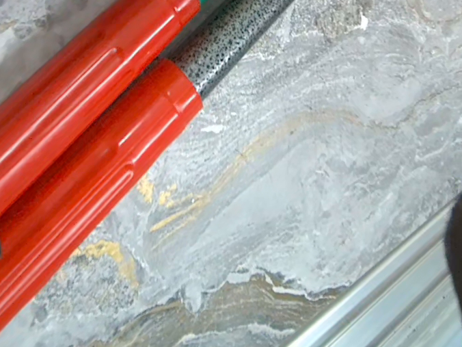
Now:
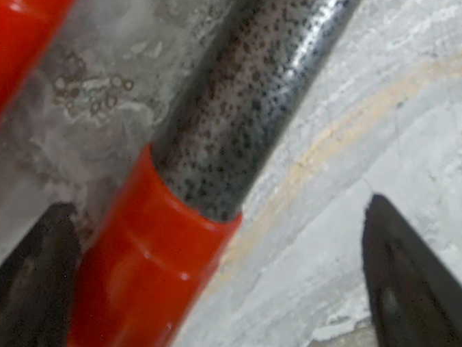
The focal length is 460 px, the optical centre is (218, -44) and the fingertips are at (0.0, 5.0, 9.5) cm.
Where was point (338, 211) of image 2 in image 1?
[254, 191]
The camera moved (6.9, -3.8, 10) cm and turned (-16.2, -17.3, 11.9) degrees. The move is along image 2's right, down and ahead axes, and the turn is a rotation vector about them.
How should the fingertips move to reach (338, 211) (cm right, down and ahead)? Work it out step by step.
In image 1: (254, 191)
Lens distortion: small
Without the rotation = (254, 191) rotated by (16.2, 17.3, -11.9) degrees = (426, 30)
Disparity in y = 30 − 211 = -181 px
Pixels from centre = 30 − (-44) = 74 px
Depth = (focal length × move down − pixels from centre × move ahead) ÷ disparity = (460 × (-3.8) − 74 × 10) ÷ (-181) = (-1748 − 740) ÷ (-181) = -2488 ÷ (-181) = 13.7 cm
Right of the camera ≈ 3.6 cm
Down from the camera ≈ 7.1 cm
Offset = (right, down, depth) − fingertips = (3.6, 7.1, 13.7) − (0.0, 5.0, 9.5) = (3.6, 2.1, 4.2) cm
Would closing now pinch that exact spot? no
